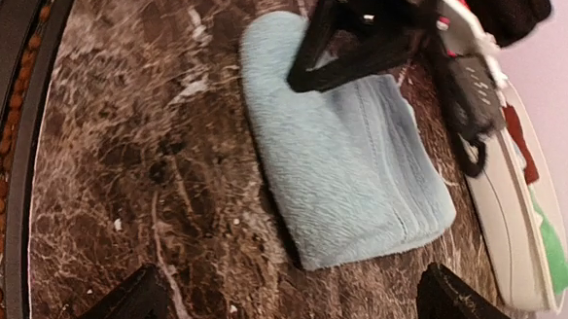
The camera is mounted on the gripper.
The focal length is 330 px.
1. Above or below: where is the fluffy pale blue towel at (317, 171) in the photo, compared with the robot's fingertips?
above
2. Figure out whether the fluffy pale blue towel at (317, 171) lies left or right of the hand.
right
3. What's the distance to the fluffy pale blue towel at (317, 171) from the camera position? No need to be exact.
about 18cm
